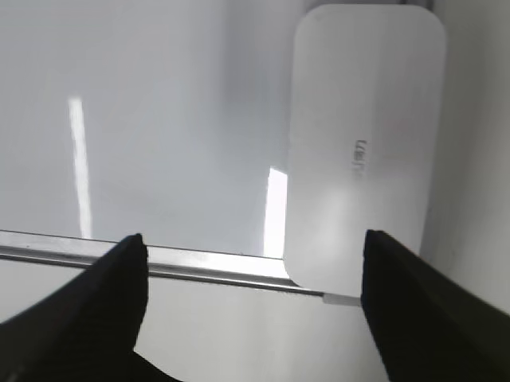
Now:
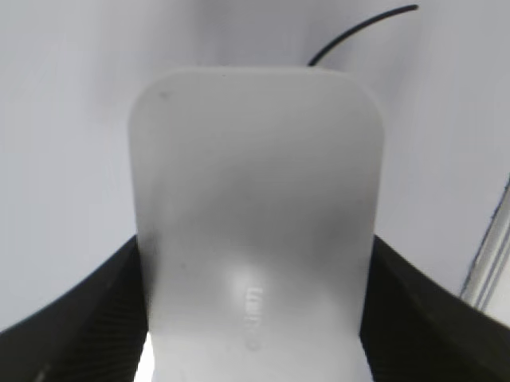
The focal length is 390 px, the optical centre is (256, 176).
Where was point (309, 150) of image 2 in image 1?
out of view
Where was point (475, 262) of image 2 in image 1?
out of view
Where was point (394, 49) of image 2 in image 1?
out of view
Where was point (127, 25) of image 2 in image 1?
out of view
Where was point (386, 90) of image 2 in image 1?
out of view
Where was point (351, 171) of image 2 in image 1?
out of view
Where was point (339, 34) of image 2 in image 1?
out of view
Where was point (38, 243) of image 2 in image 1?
out of view
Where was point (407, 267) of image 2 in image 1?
on the gripper
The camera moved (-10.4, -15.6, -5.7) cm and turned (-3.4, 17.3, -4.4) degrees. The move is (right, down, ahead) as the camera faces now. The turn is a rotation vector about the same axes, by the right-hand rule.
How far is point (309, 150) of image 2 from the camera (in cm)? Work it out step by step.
Match in image 1: out of view, so can't triangulate
Depth by eye ~ 10.5 cm
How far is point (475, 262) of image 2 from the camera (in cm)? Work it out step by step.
Match in image 1: out of view, so can't triangulate
Depth by eye ~ 25.6 cm
